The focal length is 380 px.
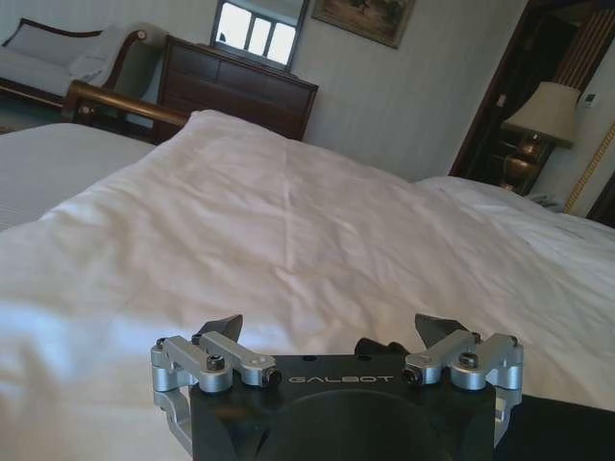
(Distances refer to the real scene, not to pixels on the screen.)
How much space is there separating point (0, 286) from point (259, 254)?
257 millimetres

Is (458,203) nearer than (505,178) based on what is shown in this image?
Yes

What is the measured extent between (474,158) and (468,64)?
2.803ft

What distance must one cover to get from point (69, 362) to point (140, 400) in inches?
2.26

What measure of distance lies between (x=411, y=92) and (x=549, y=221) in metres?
2.547

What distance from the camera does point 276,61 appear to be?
3241 millimetres

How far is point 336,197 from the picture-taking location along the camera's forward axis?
2.874 feet

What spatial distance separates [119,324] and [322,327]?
17.8cm

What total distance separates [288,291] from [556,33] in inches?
154.60

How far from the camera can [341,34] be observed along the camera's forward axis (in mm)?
3227

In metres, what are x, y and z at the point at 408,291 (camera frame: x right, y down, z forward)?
(0.145, 0.082, 0.555)

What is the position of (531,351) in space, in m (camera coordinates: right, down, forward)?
(0.302, 0.157, 0.512)

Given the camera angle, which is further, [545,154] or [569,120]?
[545,154]

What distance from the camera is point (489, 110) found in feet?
11.474

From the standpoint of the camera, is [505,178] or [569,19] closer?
[505,178]

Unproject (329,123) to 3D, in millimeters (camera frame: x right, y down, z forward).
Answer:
(180, -1040, 3506)

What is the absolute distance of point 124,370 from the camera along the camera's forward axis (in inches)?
10.32

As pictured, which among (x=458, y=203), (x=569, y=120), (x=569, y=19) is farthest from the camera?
(x=569, y=19)

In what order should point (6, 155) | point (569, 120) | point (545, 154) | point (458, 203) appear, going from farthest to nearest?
1. point (545, 154)
2. point (569, 120)
3. point (458, 203)
4. point (6, 155)

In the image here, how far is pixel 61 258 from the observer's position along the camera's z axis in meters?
0.341

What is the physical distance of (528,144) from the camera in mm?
2449

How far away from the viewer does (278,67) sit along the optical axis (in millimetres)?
3257

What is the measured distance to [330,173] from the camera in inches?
43.04
